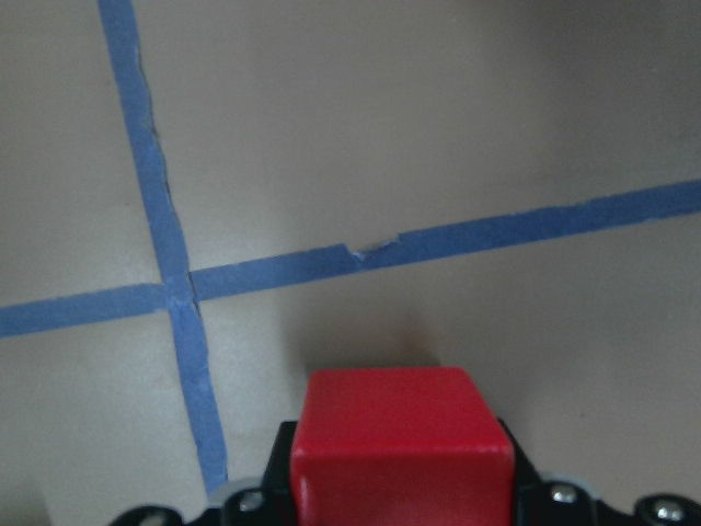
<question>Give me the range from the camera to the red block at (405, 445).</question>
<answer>11.4 centimetres</answer>
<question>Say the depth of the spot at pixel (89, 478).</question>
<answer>17.3 centimetres</answer>
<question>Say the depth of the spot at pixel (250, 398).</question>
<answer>16.7 centimetres</answer>
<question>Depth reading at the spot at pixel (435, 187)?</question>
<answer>15.6 centimetres</answer>
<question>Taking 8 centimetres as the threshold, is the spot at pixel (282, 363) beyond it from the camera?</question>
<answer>Yes</answer>
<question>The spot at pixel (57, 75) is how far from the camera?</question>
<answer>15.3 centimetres</answer>
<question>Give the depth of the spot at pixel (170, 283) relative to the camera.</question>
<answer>16.2 centimetres</answer>
